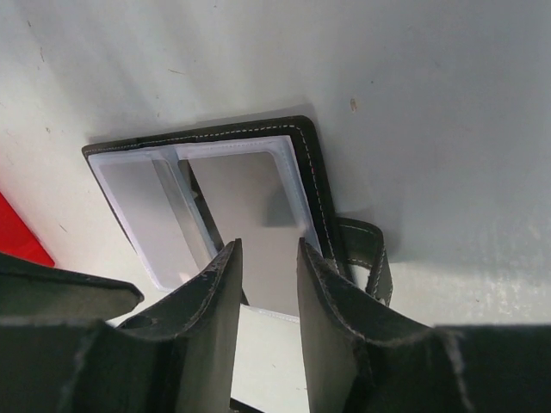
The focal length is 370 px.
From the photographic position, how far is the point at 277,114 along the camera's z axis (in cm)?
13.2

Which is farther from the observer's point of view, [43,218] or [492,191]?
[43,218]

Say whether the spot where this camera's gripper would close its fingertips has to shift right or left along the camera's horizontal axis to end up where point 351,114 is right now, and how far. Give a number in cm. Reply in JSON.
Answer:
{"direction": "right", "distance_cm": 2.7}

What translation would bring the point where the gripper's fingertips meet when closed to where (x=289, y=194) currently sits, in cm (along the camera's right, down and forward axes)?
(0.8, -2.2, -0.9)

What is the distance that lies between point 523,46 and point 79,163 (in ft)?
0.792

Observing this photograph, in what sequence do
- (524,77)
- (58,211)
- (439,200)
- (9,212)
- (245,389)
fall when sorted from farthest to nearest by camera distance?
(9,212) → (58,211) → (245,389) → (439,200) → (524,77)

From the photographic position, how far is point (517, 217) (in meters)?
0.105

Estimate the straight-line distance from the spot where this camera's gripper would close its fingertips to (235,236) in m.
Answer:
0.025

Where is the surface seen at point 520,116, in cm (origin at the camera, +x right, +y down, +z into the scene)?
(6.1, -2.2, 9.2)

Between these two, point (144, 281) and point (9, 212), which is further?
point (9, 212)

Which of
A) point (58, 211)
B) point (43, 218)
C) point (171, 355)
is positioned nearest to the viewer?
point (171, 355)

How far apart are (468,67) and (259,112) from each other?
6.9 centimetres

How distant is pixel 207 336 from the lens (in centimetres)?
6.9

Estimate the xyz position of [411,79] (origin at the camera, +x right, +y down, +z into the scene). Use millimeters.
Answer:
(37, -35, 101)

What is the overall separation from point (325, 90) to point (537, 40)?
5.5cm

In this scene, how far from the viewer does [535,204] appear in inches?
3.96

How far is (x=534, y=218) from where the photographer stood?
0.103 m

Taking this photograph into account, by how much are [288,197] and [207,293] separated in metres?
0.060

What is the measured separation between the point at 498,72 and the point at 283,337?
0.557 feet

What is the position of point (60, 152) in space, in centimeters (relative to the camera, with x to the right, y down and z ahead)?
(-14.5, -3.6, 24.7)

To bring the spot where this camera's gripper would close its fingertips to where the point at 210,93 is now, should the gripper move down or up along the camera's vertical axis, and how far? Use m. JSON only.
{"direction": "up", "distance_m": 0.061}

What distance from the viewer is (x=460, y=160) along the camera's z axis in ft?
0.346

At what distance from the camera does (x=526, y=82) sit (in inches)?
3.44

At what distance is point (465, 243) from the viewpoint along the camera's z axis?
0.118 metres

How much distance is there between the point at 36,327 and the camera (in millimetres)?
33

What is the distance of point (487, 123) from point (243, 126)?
0.081 meters
